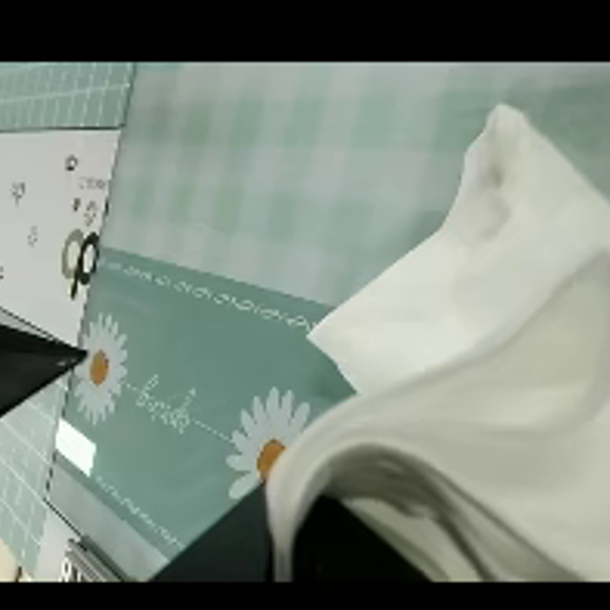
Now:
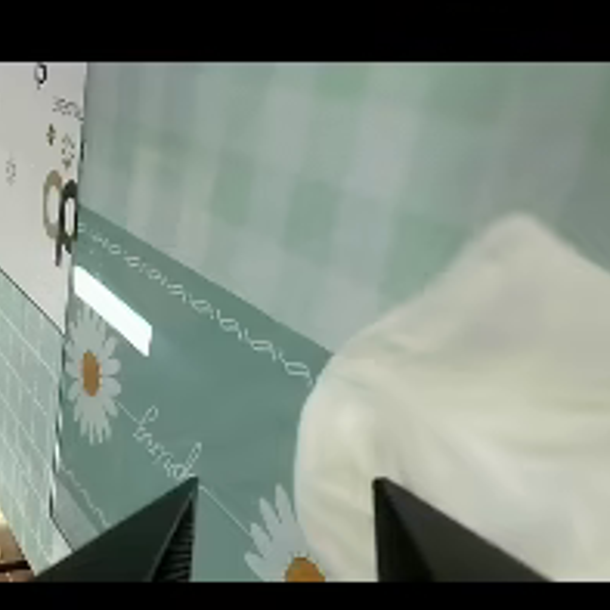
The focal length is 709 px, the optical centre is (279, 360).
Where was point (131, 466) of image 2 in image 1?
[131, 429]
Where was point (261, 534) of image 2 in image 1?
[241, 437]
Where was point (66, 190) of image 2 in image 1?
[87, 240]
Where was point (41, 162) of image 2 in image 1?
[64, 226]
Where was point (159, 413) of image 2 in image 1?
[160, 378]
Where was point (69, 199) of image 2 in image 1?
[89, 247]
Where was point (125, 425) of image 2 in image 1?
[128, 398]
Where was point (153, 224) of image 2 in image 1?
[164, 245]
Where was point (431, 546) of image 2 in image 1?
on the gripper
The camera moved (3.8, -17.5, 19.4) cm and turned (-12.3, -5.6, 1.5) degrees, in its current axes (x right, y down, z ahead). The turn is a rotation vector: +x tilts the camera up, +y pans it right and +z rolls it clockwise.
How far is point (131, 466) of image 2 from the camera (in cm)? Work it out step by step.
Same point in image 1: (131, 429)
Lens distortion: small
Without the rotation = (131, 429) rotated by (12.3, 5.6, -1.5) degrees = (202, 279)
Shift in y = 279 − 466 = -187 px
Pixels from centre = 279 − 360 = -81 px
Depth = (focal length × move down − pixels from centre × move ahead) / shift = (709 × (-17.5) − (-81) × 19.4) / (-187) = (-12407.5 − (-1571.4)) / (-187) = -10836.1 / (-187) = 57.9 cm
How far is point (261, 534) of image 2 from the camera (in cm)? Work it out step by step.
Same point in image 1: (241, 437)
Lens distortion: small
Without the rotation = (241, 437) rotated by (12.3, 5.6, -1.5) degrees = (311, 284)
Shift in y = 284 − 534 = -250 px
Pixels from centre = 284 − 360 = -76 px
Depth = (focal length × move down − pixels from centre × move ahead) / shift = (709 × (-17.5) − (-76) × 19.4) / (-250) = (-12407.5 − (-1474.4)) / (-250) = -10933.1 / (-250) = 43.7 cm
